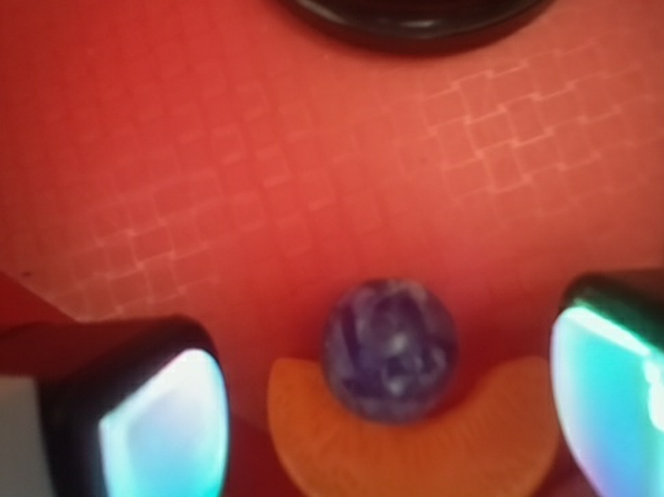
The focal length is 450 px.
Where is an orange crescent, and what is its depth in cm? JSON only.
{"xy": [418, 457], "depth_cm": 8.2}
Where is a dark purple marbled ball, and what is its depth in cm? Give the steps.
Location: (389, 348)
Opposite edges: (390, 279), (390, 422)
Size in the image = 422 - 279 = 143 px
True size: about 2.4 cm
Depth = focal length * true size / size in the image = 450 * 2.4 / 143 = 7.6 cm
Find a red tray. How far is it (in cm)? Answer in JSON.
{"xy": [252, 162], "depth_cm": 10.1}
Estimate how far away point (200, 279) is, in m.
0.099
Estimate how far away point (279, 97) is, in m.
0.102
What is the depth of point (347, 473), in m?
0.082
